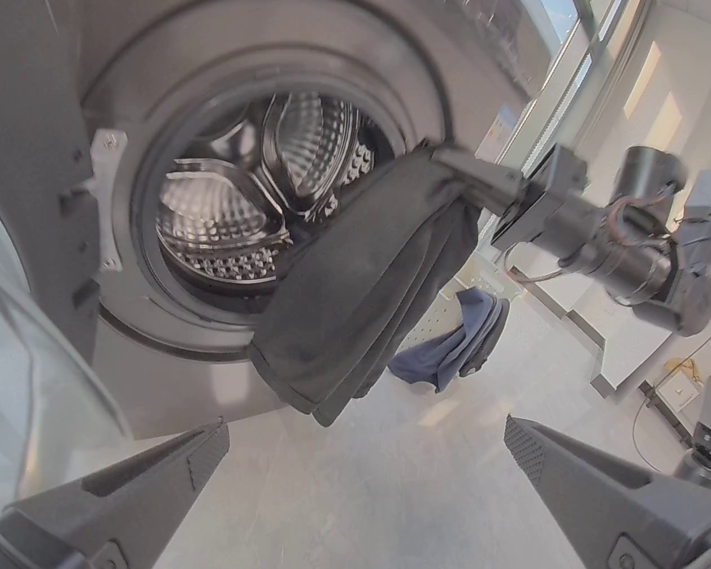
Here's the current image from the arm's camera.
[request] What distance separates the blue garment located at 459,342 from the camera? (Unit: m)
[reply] 0.718 meters
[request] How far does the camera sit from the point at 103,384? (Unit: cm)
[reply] 29.9 centimeters
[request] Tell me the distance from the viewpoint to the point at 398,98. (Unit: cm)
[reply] 27.7 centimeters
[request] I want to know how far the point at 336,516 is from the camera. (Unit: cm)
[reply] 48.3 centimeters
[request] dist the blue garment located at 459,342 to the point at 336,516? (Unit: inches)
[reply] 19.3 inches
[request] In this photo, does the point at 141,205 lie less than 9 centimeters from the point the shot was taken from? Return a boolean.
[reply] False
